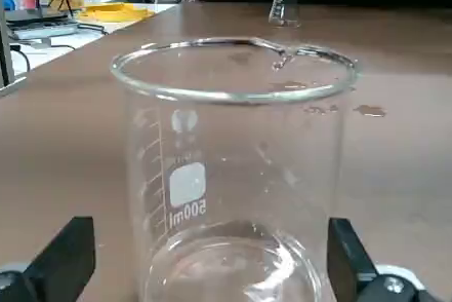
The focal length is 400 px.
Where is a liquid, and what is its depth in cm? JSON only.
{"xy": [233, 277], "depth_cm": 17.7}
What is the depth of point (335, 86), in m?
0.245
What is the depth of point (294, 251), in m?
0.195
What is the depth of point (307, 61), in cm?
31.8
